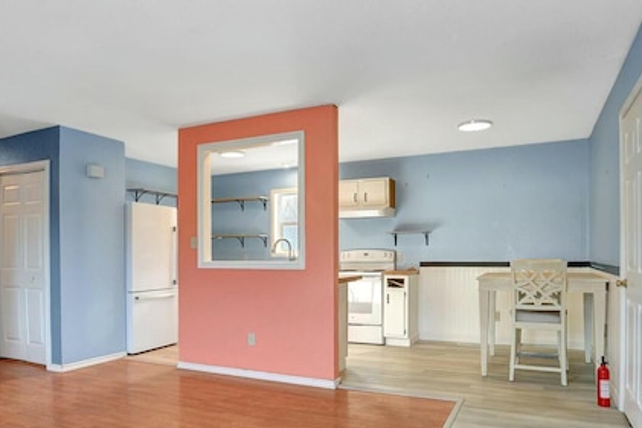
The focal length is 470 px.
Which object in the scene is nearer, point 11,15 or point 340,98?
point 11,15

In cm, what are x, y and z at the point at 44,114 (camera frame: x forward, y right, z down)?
(420, -254, -90)

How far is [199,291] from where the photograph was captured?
449 centimetres

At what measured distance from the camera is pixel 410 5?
2543 millimetres

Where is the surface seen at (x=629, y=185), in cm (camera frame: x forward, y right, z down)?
(318, 196, -17)

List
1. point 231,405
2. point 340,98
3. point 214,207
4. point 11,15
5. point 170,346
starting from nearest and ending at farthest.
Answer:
point 11,15, point 231,405, point 340,98, point 170,346, point 214,207

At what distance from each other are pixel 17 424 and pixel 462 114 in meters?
4.37

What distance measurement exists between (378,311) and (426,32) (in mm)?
3592

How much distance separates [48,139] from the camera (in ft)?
15.1

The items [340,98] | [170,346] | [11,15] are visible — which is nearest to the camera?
[11,15]

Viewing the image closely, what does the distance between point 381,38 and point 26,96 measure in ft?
9.35

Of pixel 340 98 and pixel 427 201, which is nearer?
pixel 340 98

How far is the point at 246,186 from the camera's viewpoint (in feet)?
23.8

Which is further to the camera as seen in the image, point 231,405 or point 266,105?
point 266,105

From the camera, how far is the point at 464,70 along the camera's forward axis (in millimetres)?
3455

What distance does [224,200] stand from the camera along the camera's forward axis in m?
7.10

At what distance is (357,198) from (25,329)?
417 centimetres

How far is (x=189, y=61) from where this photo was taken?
313 centimetres

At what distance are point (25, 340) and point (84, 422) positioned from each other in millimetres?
2310

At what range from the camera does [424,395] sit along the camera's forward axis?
144 inches

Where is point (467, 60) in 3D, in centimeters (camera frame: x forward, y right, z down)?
(327, 95, -100)

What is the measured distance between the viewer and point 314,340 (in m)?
3.95

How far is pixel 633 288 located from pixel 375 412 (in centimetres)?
179
